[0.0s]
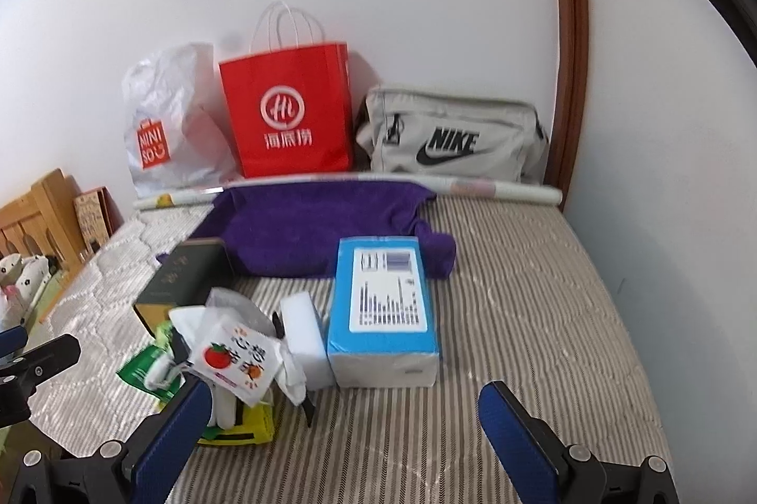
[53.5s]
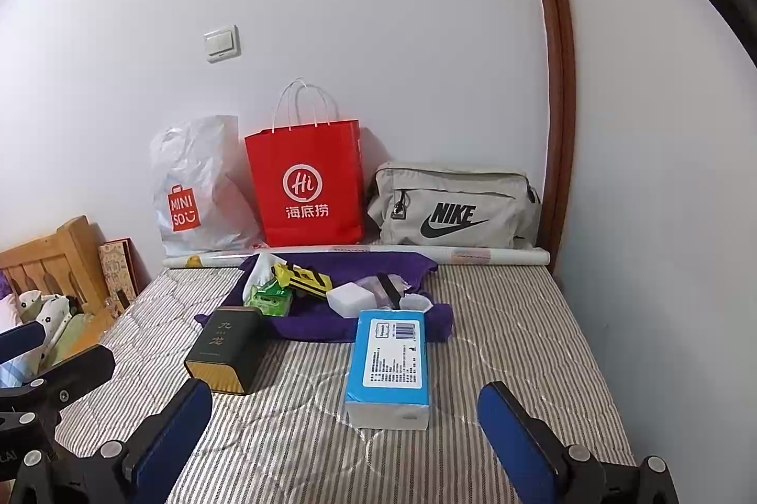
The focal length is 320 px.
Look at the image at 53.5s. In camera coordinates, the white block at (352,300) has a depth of 48.1 cm.
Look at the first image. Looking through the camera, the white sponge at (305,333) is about 27.2 cm away.
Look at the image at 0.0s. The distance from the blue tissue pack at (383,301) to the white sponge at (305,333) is 7.4 cm.
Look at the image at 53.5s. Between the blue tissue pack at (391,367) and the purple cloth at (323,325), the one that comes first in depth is the blue tissue pack.
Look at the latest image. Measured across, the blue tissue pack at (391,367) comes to 8.9 cm.
